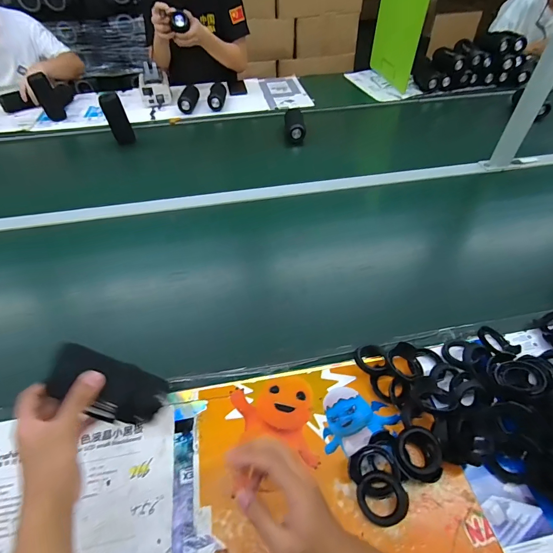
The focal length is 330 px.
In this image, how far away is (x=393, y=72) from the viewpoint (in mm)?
1456

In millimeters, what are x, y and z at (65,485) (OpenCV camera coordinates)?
(-224, 221, 351)

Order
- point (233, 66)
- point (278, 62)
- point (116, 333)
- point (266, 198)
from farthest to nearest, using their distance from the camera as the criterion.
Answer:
point (278, 62)
point (233, 66)
point (266, 198)
point (116, 333)

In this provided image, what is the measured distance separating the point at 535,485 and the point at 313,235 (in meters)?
0.659

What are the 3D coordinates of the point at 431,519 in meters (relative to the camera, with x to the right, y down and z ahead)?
(0.204, 0.319, 0.436)

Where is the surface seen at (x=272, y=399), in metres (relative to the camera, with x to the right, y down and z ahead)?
(-0.007, 0.199, 0.539)

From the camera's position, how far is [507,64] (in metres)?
1.404

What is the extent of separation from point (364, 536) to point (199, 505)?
0.719ft

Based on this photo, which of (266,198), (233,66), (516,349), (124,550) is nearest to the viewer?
(124,550)

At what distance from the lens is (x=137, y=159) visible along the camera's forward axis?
4.743ft

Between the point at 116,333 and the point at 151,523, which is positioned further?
the point at 116,333

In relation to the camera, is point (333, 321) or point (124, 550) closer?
point (124, 550)

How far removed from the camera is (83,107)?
4.489 feet

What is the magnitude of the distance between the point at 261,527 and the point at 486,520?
304 mm

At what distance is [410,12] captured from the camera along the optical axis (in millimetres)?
1296

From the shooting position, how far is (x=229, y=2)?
1.420 meters

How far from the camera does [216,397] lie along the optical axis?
0.544 m

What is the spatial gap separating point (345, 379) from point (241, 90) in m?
1.381

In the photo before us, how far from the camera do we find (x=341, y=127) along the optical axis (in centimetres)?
154.6

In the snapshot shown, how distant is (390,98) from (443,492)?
1.418 m

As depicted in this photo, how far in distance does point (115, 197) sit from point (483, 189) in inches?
56.58

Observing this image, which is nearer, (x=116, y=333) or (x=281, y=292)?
(x=116, y=333)

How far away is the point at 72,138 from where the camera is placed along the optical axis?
131.4cm
